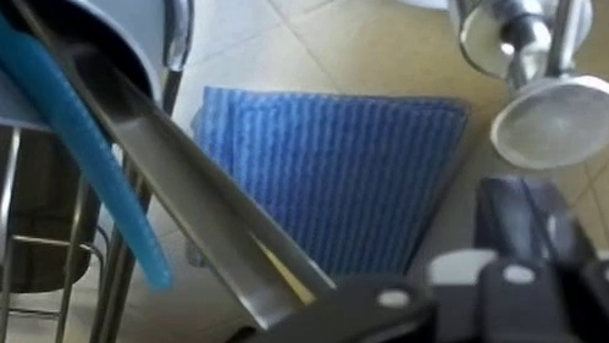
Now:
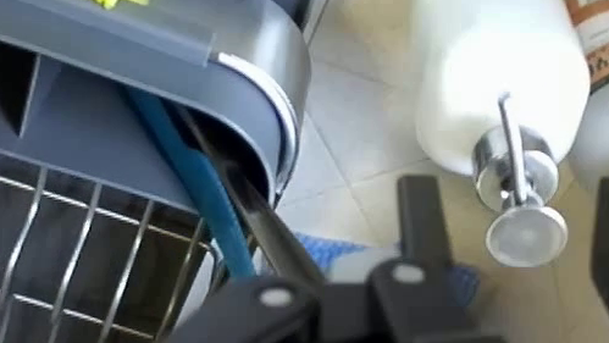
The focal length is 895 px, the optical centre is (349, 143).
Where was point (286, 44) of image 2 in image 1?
out of view
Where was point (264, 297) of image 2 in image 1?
on the gripper
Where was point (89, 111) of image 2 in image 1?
out of view
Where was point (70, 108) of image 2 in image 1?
out of view
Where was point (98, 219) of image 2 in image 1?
out of view
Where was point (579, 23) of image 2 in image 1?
out of view
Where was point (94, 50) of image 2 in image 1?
out of view
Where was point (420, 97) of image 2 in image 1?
out of view
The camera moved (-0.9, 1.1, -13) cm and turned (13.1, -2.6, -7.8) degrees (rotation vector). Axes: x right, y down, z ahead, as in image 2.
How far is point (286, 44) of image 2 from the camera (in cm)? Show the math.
Match in image 1: out of view, so can't triangulate
Depth ≈ 40.6 cm
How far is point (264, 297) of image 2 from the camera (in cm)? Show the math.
Match in image 1: it moves with the camera, so can't triangulate
Depth ≈ 11.9 cm
